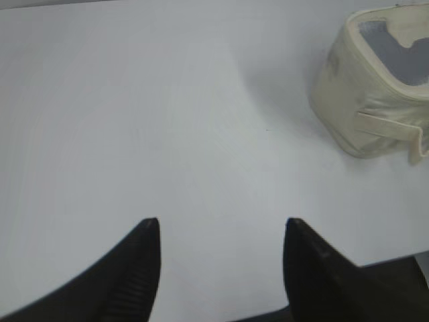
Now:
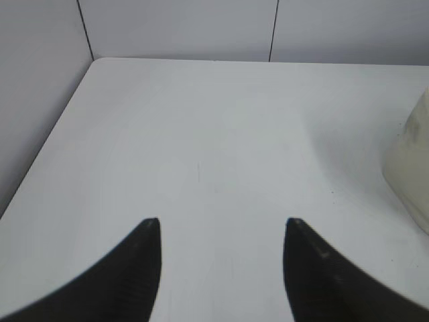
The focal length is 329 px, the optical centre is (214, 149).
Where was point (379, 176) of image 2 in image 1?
[306, 106]
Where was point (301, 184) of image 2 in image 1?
[239, 127]
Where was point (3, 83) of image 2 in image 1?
out of view
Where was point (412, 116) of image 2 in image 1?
[332, 52]
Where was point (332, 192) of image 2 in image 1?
[267, 130]
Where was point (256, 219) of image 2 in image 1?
[201, 171]
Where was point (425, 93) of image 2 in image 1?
[343, 26]
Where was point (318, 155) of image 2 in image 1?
[251, 94]
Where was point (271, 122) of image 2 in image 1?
[201, 64]
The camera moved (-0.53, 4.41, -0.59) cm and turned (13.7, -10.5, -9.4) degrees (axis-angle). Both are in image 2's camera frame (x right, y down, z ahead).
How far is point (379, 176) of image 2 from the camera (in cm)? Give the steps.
Same point in image 1: (306, 106)
Lens distortion: small
With the camera's turn undone = (306, 106) rotated by (-13.7, 10.5, 9.4) degrees = (375, 207)
Parallax in y = 207 - 176 = 31 px
Pixels from centre = 207 - 149 = 58 px
Depth = (focal length · move down - pixels from centre · move ahead) / parallax = (329 · 4.41 - 58 · (-0.59)) / 31 = (1450.89 - (-34.22)) / 31 = 1485.11 / 31 = 47.9 cm
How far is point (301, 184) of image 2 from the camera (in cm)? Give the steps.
Same point in image 1: (239, 127)
Lens distortion: small
With the camera's turn undone = (239, 127) rotated by (-13.7, 10.5, 9.4) degrees = (299, 216)
Parallax in y = 216 - 184 = 32 px
Pixels from centre = 216 - 149 = 67 px
Depth = (focal length · move down - pixels from centre · move ahead) / parallax = (329 · 4.41 - 67 · (-0.59)) / 32 = (1450.89 - (-39.53)) / 32 = 1490.42 / 32 = 46.6 cm
